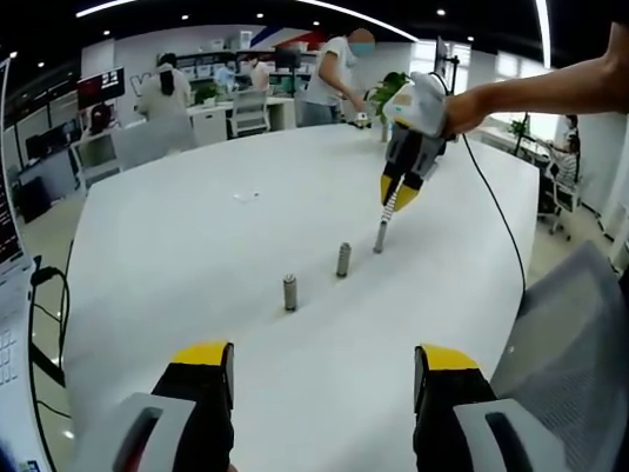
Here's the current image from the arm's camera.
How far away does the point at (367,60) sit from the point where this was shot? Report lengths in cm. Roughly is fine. 549 centimeters
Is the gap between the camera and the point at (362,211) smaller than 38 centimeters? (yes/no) no
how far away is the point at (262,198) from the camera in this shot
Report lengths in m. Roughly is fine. 0.56 meters
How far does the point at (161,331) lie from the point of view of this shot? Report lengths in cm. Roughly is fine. 27 centimeters
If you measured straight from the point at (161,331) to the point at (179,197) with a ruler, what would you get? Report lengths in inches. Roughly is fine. 16 inches
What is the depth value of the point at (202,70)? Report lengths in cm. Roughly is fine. 414 centimeters
